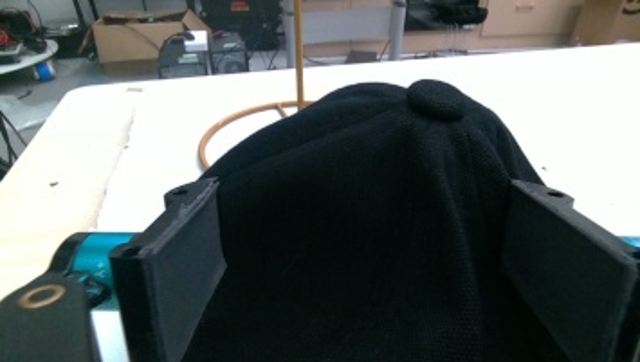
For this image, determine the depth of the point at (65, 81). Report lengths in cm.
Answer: Around 226.5 cm.
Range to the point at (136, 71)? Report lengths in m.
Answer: Around 2.270 m.
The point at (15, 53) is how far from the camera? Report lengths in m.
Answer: Around 2.125 m.
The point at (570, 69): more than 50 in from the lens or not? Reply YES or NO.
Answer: NO.
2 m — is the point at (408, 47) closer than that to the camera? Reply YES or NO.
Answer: NO.
